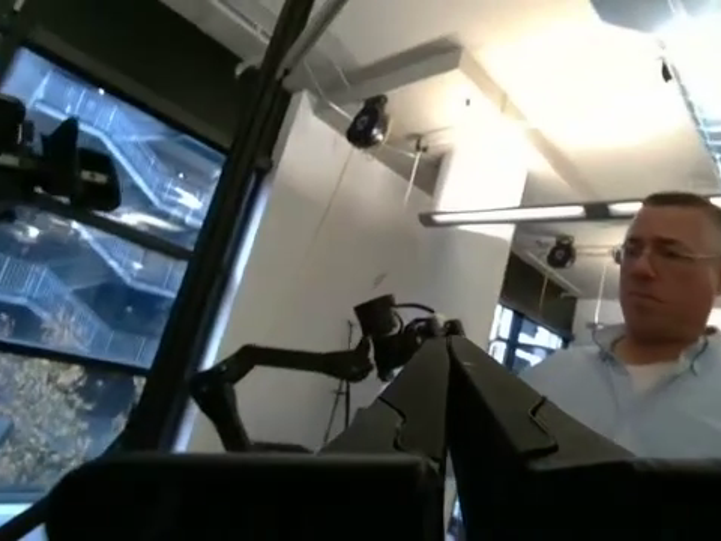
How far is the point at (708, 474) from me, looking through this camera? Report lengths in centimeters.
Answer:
Roughly 3.2 cm from the viewpoint.
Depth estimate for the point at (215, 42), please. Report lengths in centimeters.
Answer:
It's about 313.1 cm away.
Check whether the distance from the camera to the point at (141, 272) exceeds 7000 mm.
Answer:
No
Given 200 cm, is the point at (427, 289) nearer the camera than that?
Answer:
No
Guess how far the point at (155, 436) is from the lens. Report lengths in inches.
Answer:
Close to 27.5 in.
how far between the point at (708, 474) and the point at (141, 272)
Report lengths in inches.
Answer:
I get 139.2 in.
